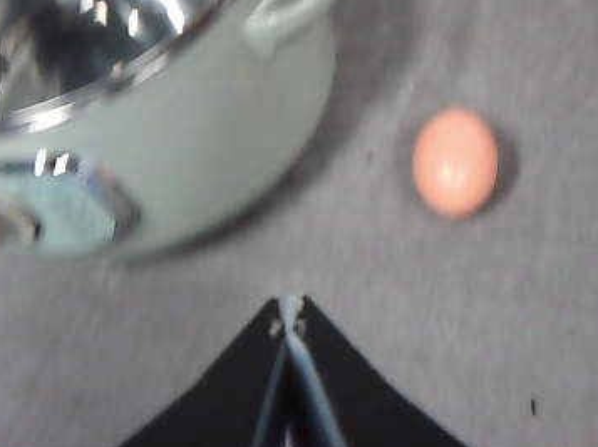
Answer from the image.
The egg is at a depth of 37.2 cm.
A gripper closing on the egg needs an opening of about 4.3 cm.
